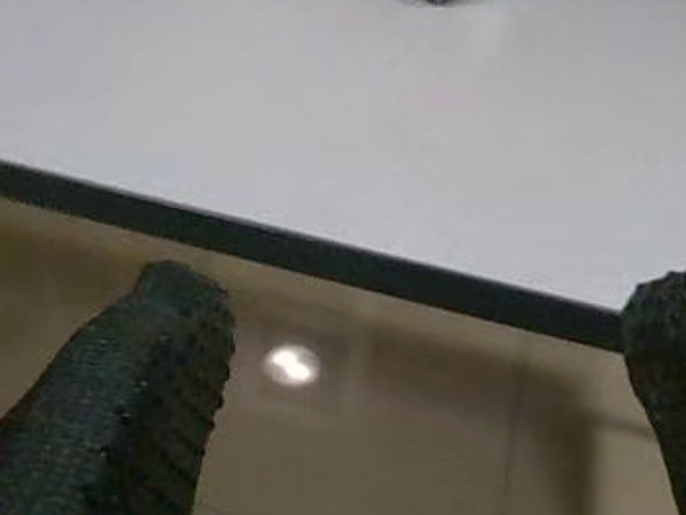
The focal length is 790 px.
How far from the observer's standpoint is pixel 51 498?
0.062 metres

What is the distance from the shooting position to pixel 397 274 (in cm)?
26.7

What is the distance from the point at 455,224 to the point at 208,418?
0.633ft

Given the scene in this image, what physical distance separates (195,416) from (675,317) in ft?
0.184

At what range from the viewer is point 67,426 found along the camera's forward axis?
68 mm

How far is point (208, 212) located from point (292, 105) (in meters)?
0.084

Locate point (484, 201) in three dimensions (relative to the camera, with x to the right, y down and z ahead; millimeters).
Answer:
(52, -21, 291)

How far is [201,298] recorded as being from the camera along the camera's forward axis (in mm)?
95

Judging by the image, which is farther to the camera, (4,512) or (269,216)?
(269,216)

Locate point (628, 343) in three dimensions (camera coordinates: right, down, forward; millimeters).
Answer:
(38, 11, 104)

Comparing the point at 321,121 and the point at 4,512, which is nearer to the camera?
the point at 4,512

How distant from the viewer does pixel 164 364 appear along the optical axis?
0.260 ft

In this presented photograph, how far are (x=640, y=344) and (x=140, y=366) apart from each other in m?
0.062

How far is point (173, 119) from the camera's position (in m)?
0.317

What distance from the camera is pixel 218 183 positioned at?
28.4 centimetres

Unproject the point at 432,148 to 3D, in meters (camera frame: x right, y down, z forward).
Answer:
(0.036, -0.044, 0.319)

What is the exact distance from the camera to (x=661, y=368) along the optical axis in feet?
0.311

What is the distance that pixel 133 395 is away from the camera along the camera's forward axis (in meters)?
0.072

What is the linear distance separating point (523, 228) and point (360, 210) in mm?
58

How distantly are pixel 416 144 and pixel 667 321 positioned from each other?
232 millimetres
